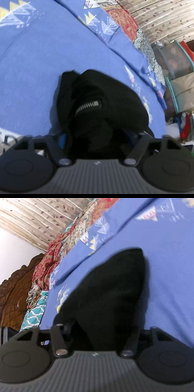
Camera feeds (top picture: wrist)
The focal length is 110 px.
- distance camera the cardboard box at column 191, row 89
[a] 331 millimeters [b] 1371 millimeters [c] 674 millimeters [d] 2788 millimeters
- c
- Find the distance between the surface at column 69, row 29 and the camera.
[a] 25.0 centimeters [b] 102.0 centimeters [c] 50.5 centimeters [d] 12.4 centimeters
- a
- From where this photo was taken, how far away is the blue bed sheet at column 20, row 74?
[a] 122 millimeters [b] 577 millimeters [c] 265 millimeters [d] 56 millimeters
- a
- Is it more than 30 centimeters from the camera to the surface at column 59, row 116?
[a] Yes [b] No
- b
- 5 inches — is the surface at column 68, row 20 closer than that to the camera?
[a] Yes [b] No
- b
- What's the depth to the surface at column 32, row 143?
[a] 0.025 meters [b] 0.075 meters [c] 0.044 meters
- b
